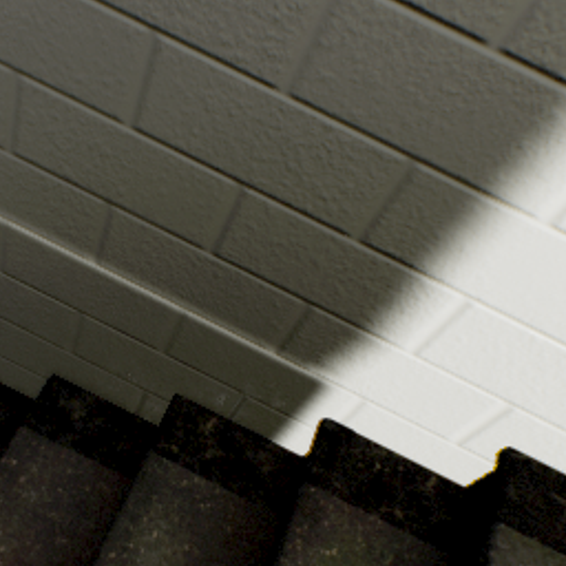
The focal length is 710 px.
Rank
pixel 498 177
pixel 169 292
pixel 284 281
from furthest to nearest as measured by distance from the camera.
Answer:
1. pixel 169 292
2. pixel 284 281
3. pixel 498 177

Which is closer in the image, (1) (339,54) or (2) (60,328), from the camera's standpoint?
(1) (339,54)

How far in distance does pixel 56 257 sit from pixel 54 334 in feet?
0.86

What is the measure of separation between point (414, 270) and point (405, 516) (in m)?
0.54

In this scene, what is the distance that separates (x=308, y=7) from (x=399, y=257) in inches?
15.8

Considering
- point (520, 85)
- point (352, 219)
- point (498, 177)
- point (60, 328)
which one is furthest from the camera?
point (60, 328)

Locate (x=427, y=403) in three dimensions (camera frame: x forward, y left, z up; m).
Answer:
(1.41, -0.27, -0.24)

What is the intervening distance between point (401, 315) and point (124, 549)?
69 cm

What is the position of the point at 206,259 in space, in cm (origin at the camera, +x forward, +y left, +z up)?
(131, 14, 4)

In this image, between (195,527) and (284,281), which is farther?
(195,527)

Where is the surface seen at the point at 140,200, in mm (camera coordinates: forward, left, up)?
(1259, 254, 139)

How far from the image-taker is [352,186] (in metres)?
1.14

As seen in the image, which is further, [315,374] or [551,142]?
[315,374]

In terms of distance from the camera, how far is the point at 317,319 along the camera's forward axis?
4.40ft

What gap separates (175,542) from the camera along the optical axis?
54.6 inches

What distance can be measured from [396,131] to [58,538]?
1.07 meters

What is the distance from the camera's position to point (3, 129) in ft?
4.04

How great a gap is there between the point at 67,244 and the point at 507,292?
79cm

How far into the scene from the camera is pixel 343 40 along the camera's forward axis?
3.28 ft

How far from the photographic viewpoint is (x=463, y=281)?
3.94ft

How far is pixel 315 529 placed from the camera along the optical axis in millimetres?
1343

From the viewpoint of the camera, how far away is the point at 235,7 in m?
1.00

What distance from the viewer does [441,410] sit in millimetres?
1413
